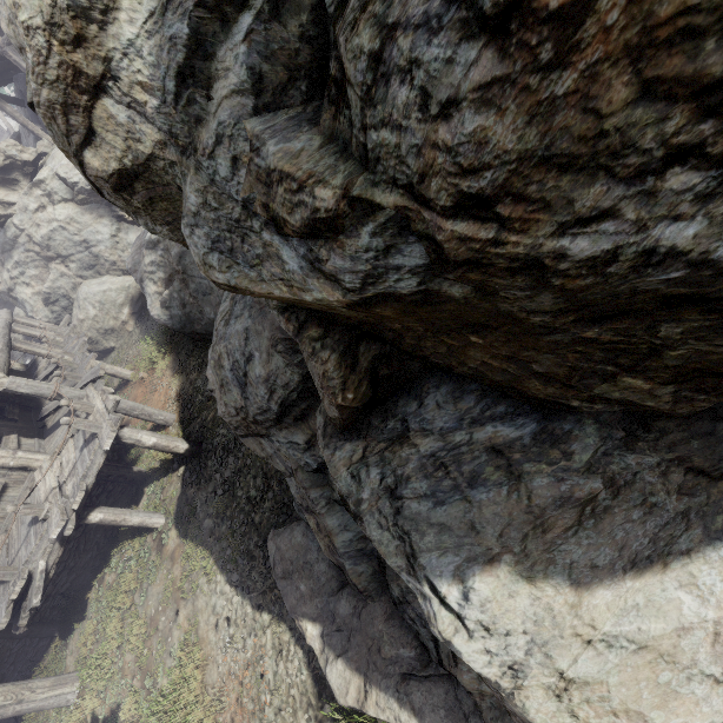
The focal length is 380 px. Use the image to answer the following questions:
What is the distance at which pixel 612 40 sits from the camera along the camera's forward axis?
793 mm

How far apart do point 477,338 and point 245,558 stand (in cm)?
819

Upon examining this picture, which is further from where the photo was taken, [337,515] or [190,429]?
[190,429]

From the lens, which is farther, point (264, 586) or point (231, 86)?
point (264, 586)

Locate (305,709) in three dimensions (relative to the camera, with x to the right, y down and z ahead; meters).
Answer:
(-0.92, 5.71, 6.21)

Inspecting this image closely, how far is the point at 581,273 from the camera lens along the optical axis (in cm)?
119

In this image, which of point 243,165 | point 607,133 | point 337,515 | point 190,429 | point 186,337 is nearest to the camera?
point 607,133

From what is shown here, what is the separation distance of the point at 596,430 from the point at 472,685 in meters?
2.84

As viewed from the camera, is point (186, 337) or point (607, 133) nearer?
point (607, 133)

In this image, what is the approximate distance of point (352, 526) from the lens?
5.46 metres

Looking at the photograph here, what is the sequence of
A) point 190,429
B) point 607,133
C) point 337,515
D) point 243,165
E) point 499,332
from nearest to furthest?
point 607,133
point 243,165
point 499,332
point 337,515
point 190,429

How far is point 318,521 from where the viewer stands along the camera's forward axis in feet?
19.1

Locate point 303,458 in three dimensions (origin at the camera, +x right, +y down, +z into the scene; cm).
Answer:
(-88, 146, 569)

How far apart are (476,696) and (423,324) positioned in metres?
3.73

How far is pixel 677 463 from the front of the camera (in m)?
2.33

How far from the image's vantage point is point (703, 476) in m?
2.30

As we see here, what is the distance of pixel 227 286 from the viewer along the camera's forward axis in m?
2.24

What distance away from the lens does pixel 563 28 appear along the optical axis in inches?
32.1

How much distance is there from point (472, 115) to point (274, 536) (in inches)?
300

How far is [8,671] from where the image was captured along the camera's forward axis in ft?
36.1

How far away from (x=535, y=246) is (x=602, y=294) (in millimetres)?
352

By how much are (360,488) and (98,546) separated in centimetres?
1270

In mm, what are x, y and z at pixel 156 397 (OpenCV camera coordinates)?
(-7474, 1304, 13764)
